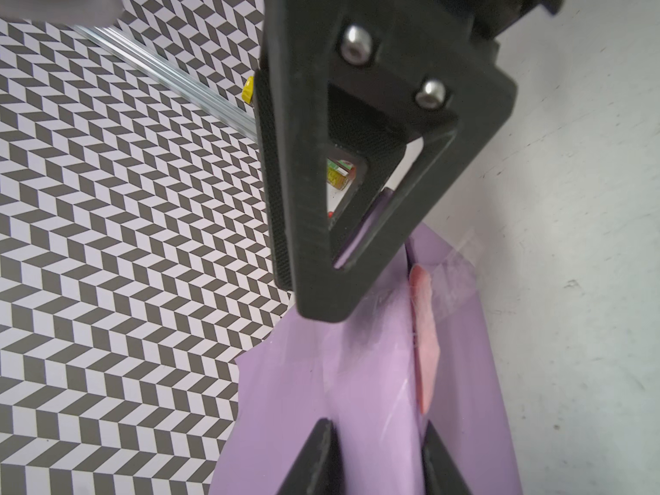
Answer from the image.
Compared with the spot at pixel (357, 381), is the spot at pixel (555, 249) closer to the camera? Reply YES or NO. NO
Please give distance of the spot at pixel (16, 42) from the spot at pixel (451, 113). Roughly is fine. They're about 798 mm apart.
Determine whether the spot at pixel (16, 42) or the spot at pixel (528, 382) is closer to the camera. Should be the spot at pixel (528, 382).
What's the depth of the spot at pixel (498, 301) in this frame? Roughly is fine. About 144 mm.
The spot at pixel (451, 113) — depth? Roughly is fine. 69 mm or so.
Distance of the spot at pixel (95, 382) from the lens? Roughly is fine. Roughly 418 mm.
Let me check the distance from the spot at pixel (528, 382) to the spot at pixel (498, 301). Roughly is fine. Somewhere around 40 mm.
